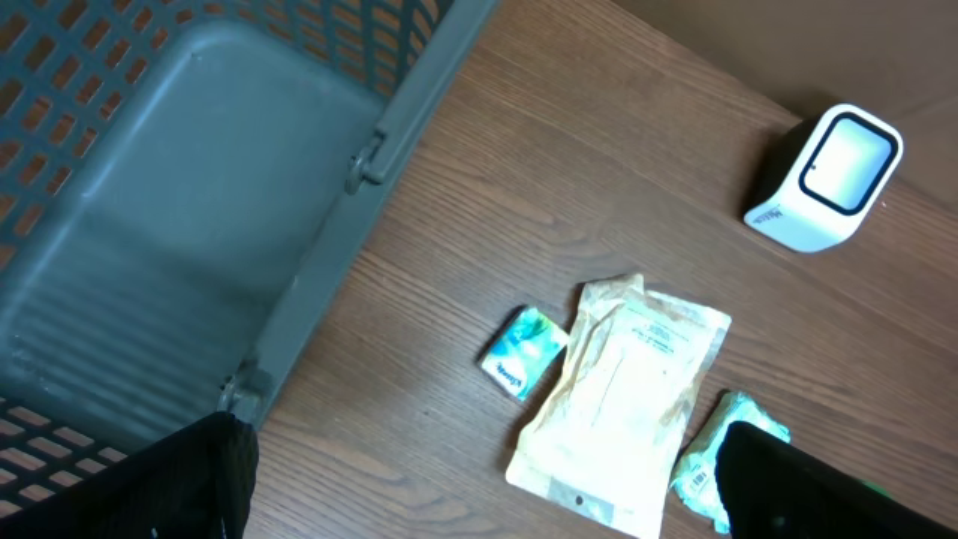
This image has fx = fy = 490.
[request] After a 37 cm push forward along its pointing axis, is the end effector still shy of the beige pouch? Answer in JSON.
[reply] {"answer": false}
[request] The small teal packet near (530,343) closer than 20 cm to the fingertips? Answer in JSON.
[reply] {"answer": false}
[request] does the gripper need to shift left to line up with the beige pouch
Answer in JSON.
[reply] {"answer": false}
